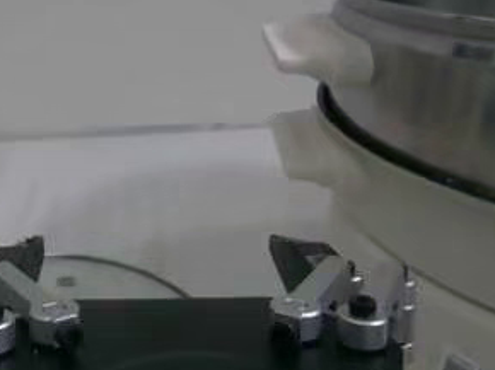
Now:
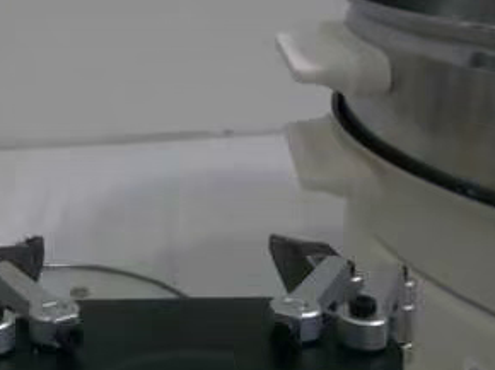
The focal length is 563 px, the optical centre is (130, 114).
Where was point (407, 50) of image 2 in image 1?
[390, 41]
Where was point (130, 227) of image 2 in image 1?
[119, 219]
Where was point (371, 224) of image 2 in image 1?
[354, 214]
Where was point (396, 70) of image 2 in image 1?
[379, 61]
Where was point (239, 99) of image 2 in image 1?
[229, 93]
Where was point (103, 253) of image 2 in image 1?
[91, 244]
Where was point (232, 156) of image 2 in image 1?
[222, 149]
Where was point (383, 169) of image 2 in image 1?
[366, 159]
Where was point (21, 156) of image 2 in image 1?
[11, 148]
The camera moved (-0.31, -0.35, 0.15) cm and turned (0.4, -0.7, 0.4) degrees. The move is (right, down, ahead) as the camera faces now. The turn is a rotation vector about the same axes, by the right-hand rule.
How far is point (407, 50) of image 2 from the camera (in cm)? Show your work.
In image 1: (390, 41)
Lens distortion: small
Without the rotation = (390, 41) rotated by (-0.4, 0.7, -0.4) degrees = (398, 43)
Disparity in x = 398 - 407 = -9 px, too small to triangulate
Estimated depth ≈ 24.8 cm
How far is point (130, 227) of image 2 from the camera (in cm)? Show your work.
In image 1: (119, 219)
Lens distortion: small
Without the rotation = (119, 219) rotated by (-0.4, 0.7, -0.4) degrees = (127, 223)
Disparity in y = 223 - 227 = -4 px, too small to triangulate
Estimated depth ≈ 51.4 cm
